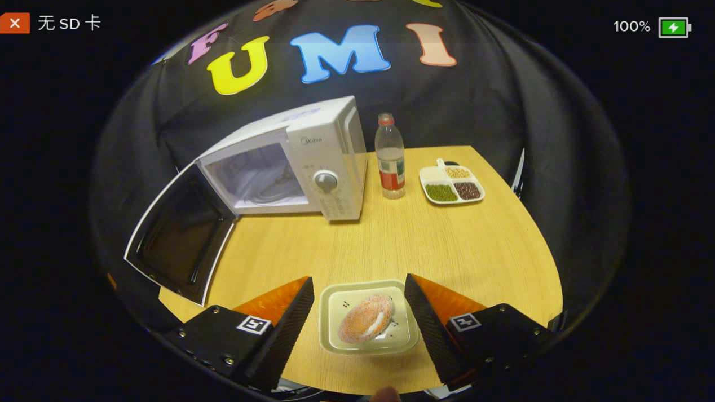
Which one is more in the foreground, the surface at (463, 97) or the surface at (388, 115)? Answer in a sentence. The surface at (388, 115) is closer.
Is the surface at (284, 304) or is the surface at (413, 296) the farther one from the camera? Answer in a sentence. I think the surface at (413, 296).
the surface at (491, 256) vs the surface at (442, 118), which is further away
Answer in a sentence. It's the surface at (442, 118).
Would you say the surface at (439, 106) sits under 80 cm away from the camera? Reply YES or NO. YES
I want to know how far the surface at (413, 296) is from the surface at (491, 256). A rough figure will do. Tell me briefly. Roughly 26 cm.
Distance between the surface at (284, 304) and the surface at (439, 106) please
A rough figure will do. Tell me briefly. ~74 cm
